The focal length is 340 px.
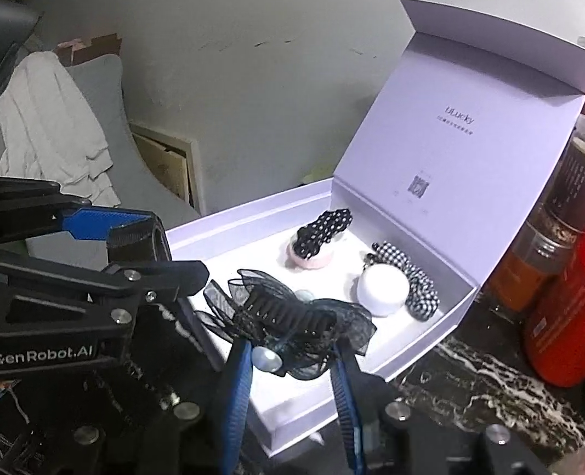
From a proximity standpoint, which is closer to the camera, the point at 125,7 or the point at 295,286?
the point at 295,286

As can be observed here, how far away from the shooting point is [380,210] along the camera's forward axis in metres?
0.37

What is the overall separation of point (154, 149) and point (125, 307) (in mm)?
996

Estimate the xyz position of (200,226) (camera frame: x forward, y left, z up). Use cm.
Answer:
(34.4, 9.5, 1.2)

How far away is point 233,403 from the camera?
82mm

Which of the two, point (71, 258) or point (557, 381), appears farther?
point (71, 258)

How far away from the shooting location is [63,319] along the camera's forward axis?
84 mm

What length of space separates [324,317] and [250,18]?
654 millimetres

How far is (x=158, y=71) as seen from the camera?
828 millimetres

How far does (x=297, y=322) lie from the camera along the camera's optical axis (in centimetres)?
11.8

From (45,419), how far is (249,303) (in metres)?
0.26

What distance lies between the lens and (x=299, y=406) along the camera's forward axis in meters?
0.25

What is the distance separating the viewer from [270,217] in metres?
0.39

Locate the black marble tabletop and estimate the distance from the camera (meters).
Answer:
(484, 372), 0.271 meters

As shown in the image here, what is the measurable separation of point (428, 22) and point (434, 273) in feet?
0.96

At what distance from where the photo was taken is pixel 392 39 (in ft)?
1.42

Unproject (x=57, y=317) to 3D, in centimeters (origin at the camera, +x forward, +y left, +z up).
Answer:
(8.3, 7.2, -2.3)

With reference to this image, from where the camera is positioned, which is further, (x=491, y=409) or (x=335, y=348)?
(x=491, y=409)
